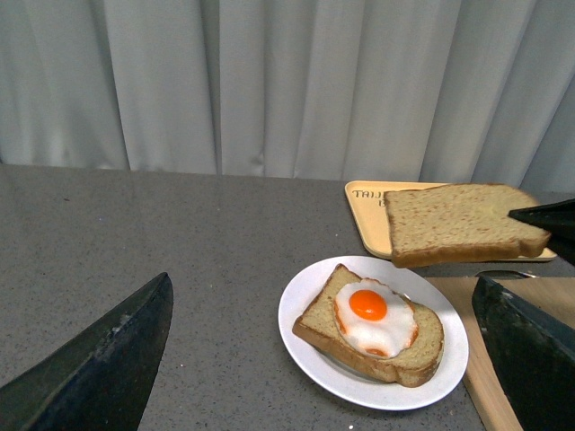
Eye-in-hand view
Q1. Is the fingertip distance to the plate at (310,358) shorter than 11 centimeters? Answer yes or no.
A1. No.

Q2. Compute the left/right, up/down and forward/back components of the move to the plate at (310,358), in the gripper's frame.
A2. Right 1.3 centimeters; down 22.5 centimeters; forward 15.7 centimeters.

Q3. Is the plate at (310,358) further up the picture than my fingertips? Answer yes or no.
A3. No.

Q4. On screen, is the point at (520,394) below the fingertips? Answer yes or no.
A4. Yes.

